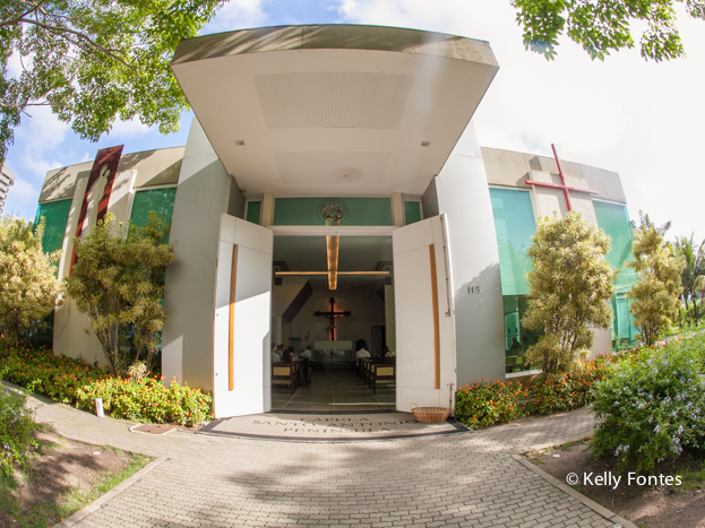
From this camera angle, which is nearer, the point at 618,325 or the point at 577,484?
the point at 577,484

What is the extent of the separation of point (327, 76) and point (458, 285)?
14.0ft

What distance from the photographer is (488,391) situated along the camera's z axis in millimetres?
5905

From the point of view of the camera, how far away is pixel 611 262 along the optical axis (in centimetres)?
898

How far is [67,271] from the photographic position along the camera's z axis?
27.9 feet

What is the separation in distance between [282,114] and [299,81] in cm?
70

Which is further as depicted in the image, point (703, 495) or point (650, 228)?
point (650, 228)

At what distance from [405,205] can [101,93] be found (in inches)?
241

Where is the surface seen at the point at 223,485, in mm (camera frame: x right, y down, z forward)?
(-1278, 2187, 3534)

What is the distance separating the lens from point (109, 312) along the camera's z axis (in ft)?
21.1

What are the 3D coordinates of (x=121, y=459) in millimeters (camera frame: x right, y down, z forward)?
(-2610, 2209, 3998)

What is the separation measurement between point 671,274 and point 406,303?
18.3 feet

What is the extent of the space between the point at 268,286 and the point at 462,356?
380 centimetres

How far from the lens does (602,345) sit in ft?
26.8

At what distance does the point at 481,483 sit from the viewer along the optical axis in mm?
3589

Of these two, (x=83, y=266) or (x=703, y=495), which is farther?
(x=83, y=266)

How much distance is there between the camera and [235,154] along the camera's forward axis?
6061 millimetres

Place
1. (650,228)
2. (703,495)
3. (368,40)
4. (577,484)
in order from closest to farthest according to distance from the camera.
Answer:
1. (703,495)
2. (577,484)
3. (368,40)
4. (650,228)

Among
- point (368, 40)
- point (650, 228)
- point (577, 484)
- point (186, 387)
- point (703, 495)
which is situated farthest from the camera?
point (650, 228)

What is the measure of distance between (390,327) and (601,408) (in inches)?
361

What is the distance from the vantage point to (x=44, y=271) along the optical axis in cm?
794

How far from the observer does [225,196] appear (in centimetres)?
676

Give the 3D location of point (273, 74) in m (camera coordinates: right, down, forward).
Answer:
(-0.96, -2.28, 4.32)
